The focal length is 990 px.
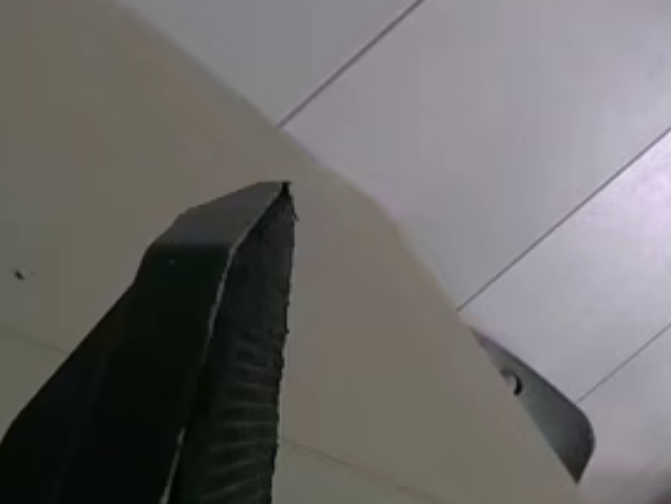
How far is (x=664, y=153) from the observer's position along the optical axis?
1.059 m

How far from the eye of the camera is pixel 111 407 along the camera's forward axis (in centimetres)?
6.9

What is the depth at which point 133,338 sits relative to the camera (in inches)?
2.88

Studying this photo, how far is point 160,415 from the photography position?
0.067m

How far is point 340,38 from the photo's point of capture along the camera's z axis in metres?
0.792

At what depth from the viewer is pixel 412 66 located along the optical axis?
84.0 cm

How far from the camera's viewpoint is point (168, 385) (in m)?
0.069

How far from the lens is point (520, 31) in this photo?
2.817 ft
